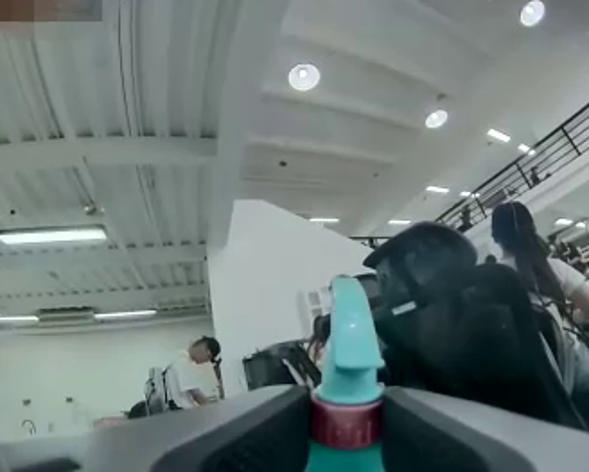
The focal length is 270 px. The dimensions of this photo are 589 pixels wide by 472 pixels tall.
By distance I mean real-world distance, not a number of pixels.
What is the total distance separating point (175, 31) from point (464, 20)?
5.188 metres

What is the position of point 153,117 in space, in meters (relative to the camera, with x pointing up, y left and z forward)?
(0.855, 1.037, 1.855)

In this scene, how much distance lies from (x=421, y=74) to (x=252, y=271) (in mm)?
5132

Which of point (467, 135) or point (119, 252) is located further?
point (467, 135)

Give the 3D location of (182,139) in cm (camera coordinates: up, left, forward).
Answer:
(75.6, 88.9, 206.8)

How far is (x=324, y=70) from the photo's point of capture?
4.822m

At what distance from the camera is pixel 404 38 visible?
13.654 ft

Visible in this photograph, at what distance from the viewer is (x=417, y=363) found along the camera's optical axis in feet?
2.368

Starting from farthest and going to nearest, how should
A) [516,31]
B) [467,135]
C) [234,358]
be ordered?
[467,135], [516,31], [234,358]

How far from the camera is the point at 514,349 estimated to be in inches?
17.27

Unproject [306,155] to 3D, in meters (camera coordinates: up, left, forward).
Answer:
(1.985, -0.256, 6.573)

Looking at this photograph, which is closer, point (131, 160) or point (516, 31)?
point (131, 160)

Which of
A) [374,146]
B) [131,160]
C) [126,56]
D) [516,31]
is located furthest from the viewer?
[374,146]

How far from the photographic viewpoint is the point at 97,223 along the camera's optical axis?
2.389 meters

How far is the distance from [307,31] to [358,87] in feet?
5.277

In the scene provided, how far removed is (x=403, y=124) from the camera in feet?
19.843

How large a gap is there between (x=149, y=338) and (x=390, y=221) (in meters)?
6.902

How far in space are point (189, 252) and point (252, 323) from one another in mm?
1330

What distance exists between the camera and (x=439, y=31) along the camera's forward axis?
3.946 m

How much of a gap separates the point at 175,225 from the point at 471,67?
20.768 feet

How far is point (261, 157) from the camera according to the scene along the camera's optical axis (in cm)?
650.4

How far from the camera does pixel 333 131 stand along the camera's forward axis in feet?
20.215

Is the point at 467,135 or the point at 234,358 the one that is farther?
the point at 467,135
